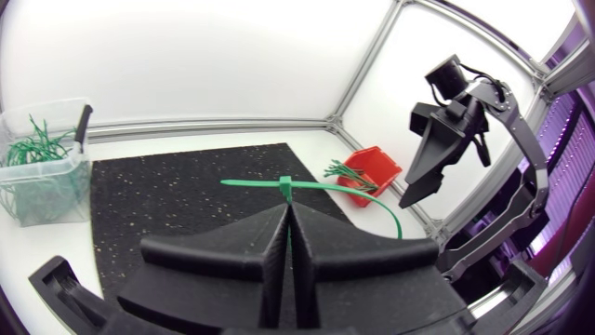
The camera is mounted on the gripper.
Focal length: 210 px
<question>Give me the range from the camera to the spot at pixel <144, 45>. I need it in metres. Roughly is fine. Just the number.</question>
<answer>0.36</answer>
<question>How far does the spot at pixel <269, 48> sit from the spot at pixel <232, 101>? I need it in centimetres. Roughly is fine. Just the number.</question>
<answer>20</answer>
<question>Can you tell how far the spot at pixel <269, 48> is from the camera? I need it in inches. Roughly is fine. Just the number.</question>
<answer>23</answer>
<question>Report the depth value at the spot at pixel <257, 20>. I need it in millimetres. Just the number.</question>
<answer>494</answer>
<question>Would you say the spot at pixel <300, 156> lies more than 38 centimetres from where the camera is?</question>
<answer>Yes</answer>
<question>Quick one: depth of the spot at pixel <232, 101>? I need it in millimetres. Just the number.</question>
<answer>645</answer>
